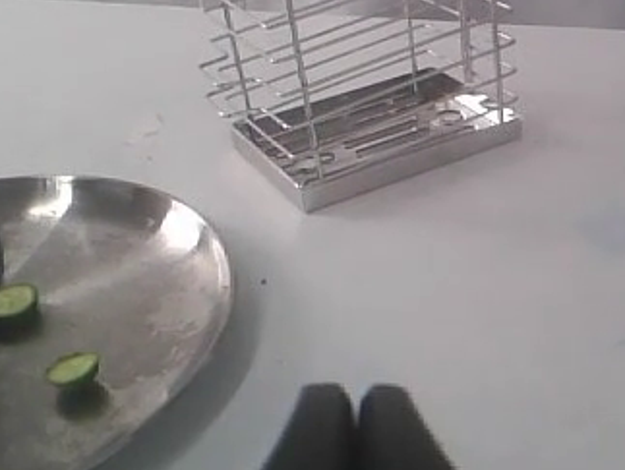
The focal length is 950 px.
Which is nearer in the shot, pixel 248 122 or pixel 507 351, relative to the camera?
pixel 507 351

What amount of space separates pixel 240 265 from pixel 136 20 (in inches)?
16.13

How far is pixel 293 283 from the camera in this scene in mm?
457

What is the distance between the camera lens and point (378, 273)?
455 mm

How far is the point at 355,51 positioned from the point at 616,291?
0.333m

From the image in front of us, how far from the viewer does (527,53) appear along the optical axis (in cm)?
66.8

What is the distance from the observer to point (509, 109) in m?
0.570

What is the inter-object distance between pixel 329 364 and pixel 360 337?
2.1cm

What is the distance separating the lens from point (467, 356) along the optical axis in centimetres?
39.9

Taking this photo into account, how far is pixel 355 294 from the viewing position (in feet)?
1.456

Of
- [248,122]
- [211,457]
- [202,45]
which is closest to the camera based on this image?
[211,457]

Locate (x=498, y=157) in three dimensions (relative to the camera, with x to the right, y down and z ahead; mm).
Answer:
(106, -44, 542)

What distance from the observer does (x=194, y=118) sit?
632 mm

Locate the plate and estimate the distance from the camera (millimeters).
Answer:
(138, 264), 476 millimeters

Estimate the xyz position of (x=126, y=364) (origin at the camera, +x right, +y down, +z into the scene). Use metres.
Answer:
(-0.079, 0.055, 0.411)

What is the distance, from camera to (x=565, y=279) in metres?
0.437

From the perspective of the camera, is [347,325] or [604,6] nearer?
[347,325]

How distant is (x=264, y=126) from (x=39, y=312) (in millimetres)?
200
